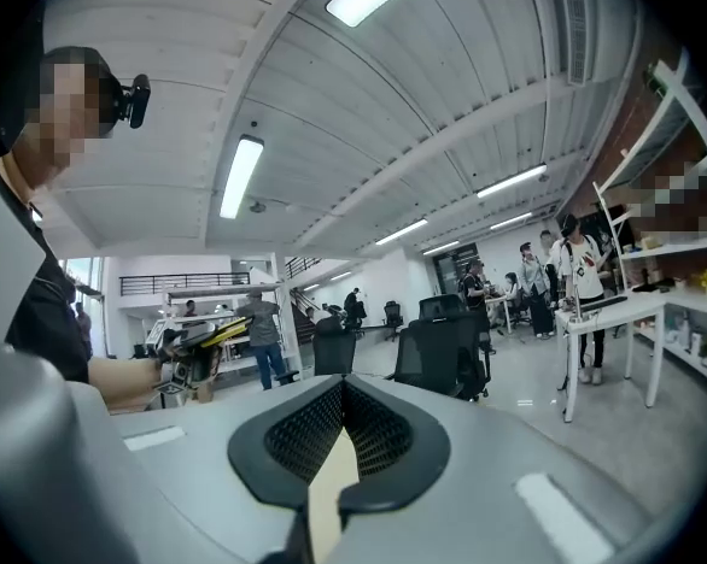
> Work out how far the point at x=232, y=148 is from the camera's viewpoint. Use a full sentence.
The point at x=232, y=148 is at a depth of 1.34 meters.
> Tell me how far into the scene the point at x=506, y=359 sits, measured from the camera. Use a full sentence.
In this image, the depth of the point at x=506, y=359 is roughly 2.12 meters.
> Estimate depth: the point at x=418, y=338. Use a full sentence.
The estimated depth of the point at x=418, y=338 from the camera is 1.23 meters.
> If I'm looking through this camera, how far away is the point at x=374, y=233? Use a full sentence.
From the viewpoint of this photo, the point at x=374, y=233 is 4.38 meters away.
